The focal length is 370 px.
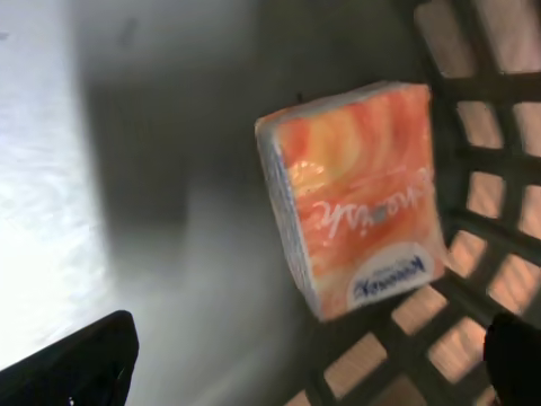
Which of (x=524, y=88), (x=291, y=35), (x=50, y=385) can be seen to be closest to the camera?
(x=50, y=385)

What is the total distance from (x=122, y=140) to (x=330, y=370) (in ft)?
0.377

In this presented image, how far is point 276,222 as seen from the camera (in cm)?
13.6

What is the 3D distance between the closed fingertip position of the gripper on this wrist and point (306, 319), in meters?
0.056

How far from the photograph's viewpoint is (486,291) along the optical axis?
124 millimetres

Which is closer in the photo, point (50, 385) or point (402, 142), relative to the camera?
point (50, 385)

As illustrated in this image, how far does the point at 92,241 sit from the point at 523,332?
12.3 cm

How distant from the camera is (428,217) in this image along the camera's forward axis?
12.2 centimetres

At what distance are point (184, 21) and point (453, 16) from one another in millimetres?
80

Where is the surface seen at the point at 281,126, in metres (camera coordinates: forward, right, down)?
(0.104, 0.003, -0.022)

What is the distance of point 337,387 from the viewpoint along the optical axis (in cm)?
14.0

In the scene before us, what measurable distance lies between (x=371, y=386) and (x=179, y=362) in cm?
7.4

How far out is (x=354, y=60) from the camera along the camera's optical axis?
0.124 meters

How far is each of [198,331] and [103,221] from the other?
5.4 centimetres

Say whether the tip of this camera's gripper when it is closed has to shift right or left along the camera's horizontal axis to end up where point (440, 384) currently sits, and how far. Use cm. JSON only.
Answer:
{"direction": "right", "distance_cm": 4.8}

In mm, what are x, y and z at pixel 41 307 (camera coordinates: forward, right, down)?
(127, -74, 34)

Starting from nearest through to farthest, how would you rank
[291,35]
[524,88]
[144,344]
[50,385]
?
[50,385] → [524,88] → [291,35] → [144,344]

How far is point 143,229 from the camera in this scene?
12.7 cm

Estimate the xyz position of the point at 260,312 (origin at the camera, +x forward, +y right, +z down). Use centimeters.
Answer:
(14.6, -0.3, 4.3)

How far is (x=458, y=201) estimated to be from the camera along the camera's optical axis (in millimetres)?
139

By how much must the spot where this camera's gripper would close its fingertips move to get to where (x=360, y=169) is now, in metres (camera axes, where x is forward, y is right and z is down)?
(0.017, 0.019, -0.044)

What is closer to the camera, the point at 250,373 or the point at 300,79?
the point at 300,79

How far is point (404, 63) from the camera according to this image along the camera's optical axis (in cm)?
12.5

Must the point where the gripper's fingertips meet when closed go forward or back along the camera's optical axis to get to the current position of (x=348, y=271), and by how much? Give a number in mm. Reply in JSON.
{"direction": "forward", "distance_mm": 27}

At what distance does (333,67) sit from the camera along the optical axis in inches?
4.86

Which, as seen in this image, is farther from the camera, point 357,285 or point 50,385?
point 357,285

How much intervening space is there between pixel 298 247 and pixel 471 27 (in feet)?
0.275
